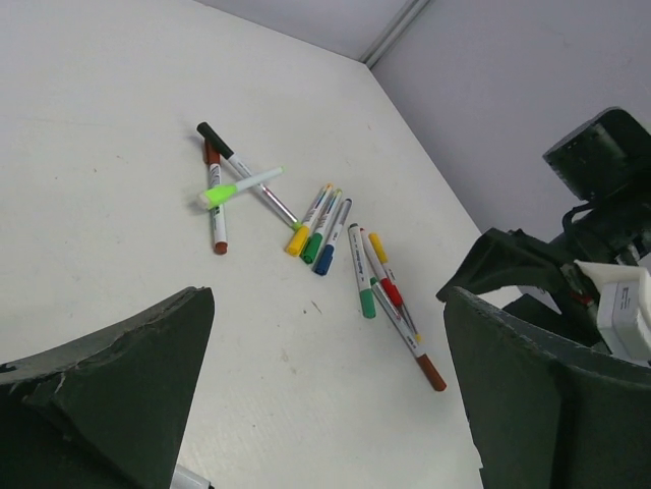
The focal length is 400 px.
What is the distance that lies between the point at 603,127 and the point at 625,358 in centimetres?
17.9

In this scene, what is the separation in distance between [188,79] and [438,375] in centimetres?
43.0

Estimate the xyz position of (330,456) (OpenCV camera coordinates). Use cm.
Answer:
(0.3, 16.0, 30.4)

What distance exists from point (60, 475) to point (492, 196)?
0.804 m

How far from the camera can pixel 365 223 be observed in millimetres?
518

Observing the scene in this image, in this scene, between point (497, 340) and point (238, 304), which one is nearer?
point (497, 340)

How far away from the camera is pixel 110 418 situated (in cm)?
8.2

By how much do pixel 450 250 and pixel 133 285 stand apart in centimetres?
48.0

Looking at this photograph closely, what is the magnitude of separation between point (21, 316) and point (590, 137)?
1.388 feet

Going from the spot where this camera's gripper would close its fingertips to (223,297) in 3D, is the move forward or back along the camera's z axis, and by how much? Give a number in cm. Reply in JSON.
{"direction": "forward", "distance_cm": 17.4}

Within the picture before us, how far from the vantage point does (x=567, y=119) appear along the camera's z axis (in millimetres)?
675

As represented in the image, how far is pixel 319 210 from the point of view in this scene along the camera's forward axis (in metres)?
0.453

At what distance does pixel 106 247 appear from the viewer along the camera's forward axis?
0.934ft

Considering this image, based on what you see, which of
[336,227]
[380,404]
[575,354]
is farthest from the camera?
[336,227]

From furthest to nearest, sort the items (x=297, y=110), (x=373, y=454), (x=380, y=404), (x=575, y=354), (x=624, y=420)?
(x=297, y=110)
(x=380, y=404)
(x=373, y=454)
(x=575, y=354)
(x=624, y=420)

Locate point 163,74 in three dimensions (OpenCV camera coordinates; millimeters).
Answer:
(-176, -187, 428)

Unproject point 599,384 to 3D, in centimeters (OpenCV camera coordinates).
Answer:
(4.4, 2.2, 6.3)

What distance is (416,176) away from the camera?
0.700 m

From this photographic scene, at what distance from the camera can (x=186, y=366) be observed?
0.124 metres

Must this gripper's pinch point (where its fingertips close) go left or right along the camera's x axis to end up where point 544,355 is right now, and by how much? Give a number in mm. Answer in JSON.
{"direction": "right", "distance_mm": 46}

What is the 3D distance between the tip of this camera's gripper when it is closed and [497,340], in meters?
0.065

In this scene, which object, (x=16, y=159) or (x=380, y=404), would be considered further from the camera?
(x=380, y=404)

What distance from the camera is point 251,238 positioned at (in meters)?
0.378

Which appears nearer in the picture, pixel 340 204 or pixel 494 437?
pixel 494 437

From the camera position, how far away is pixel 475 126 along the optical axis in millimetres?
775

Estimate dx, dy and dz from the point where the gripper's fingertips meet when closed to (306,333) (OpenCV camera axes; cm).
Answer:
(-1.7, 5.8, 20.7)

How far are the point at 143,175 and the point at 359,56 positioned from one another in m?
0.678
